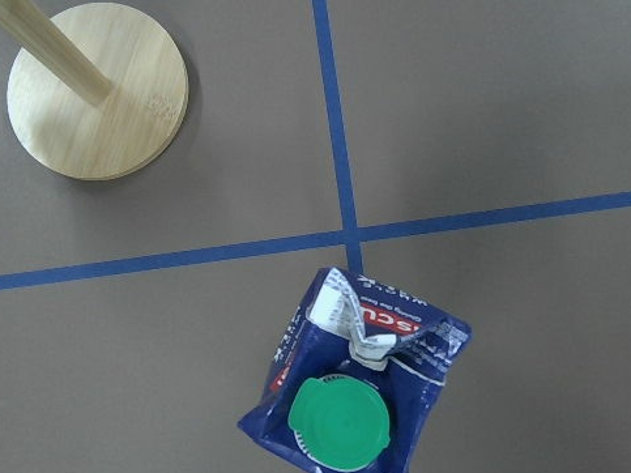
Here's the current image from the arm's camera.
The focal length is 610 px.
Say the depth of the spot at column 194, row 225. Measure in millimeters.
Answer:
422 mm
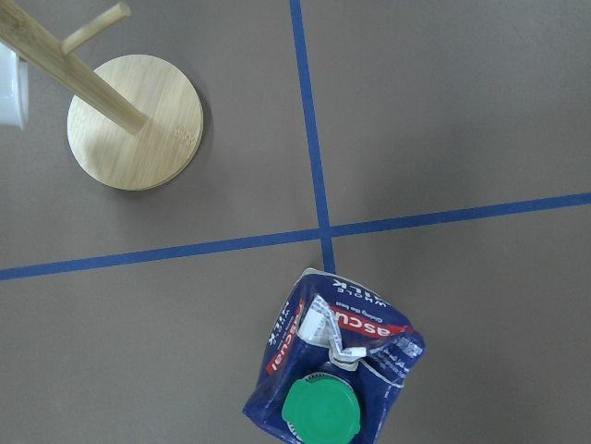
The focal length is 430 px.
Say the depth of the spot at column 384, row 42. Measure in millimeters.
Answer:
405 mm
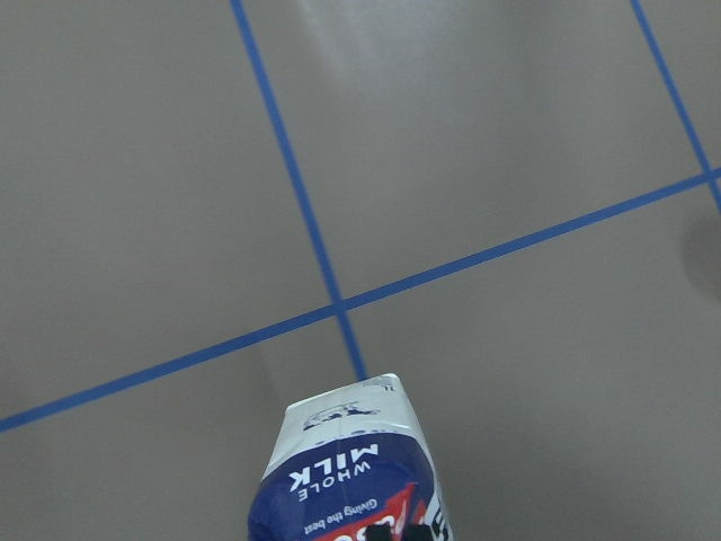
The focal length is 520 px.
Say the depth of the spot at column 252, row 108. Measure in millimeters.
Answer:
475 mm
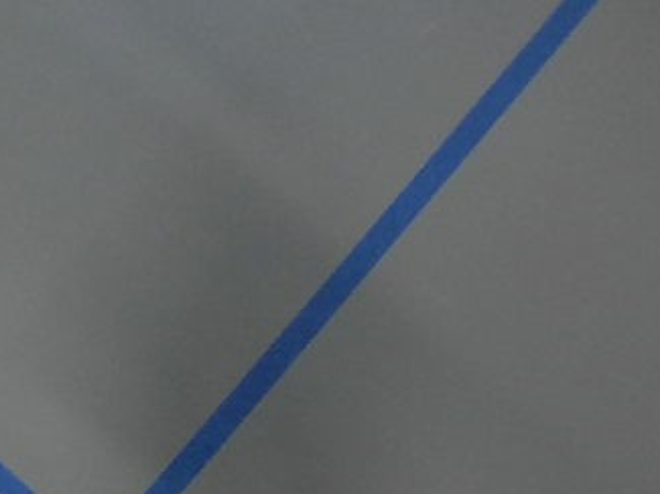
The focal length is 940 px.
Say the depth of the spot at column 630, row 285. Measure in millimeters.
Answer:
348 mm
